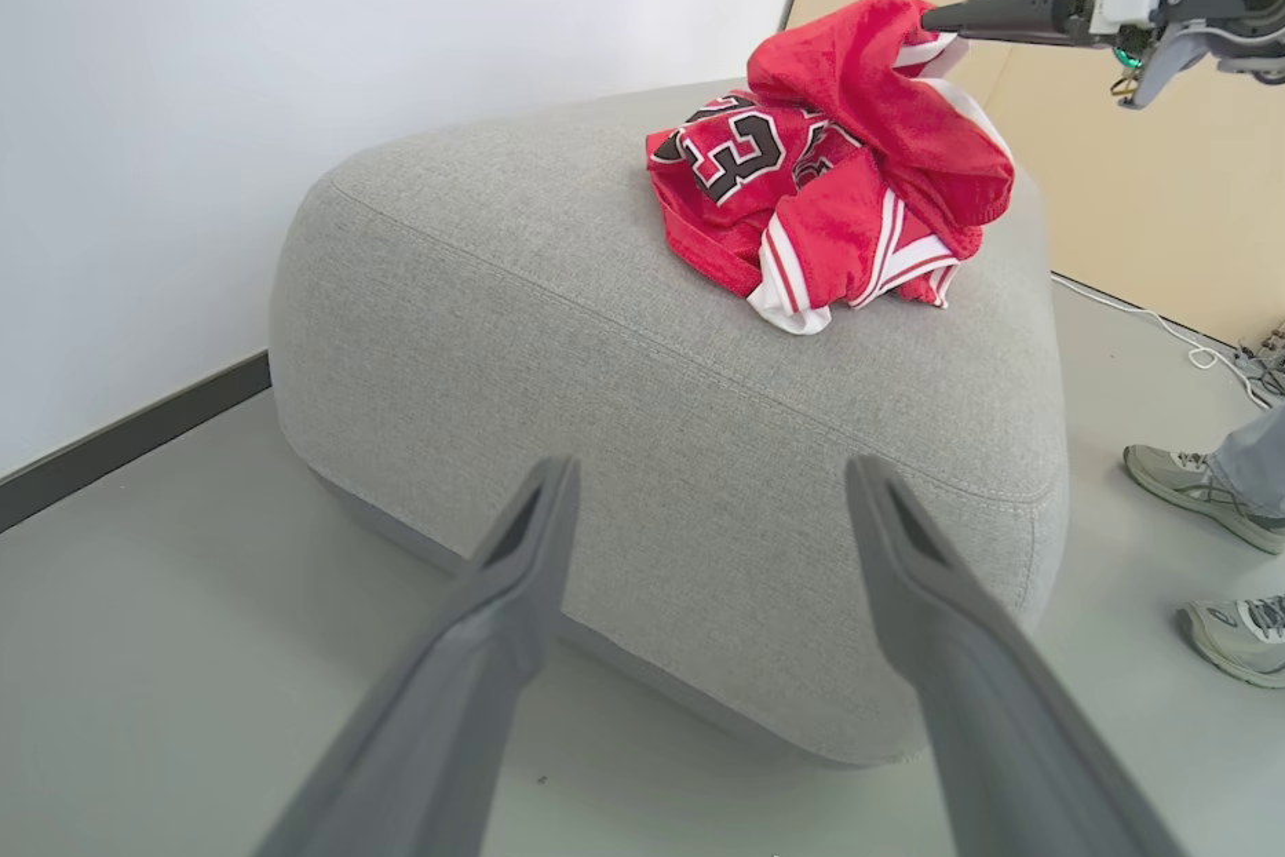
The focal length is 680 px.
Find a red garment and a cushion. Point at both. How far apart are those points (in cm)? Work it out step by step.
Red garment: at (832, 178), depth: about 36.9 cm
Cushion: at (502, 334), depth: about 37.9 cm
Gap in the image plane: about 20.2 cm
Depth gap = 37.9 - 36.9 = 1.0 cm
Total distance = sqrt(gap in the image plane^2 + depth gap^2) = sqrt(20.2^2 + 1.0^2) = 20.2 cm
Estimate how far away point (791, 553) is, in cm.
35.7
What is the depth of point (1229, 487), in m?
0.96
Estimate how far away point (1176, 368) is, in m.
1.49
